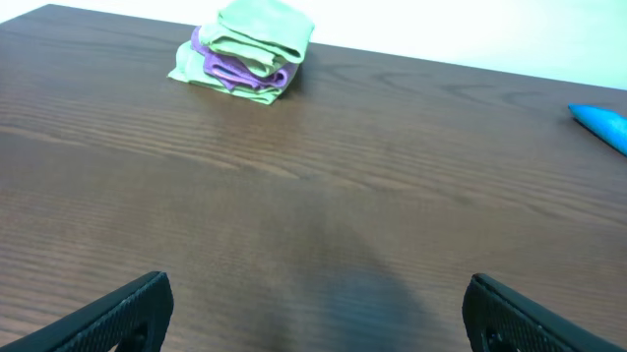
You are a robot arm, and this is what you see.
Question: what is distance of the spot at (x=372, y=17) to the camera
Answer: 56.5 cm.

Question: Which sits closer to the camera, the spot at (x=66, y=311) or the spot at (x=596, y=87), in this frame?
Answer: The spot at (x=66, y=311).

Question: depth of the spot at (x=264, y=61)
Answer: 35.5 cm.

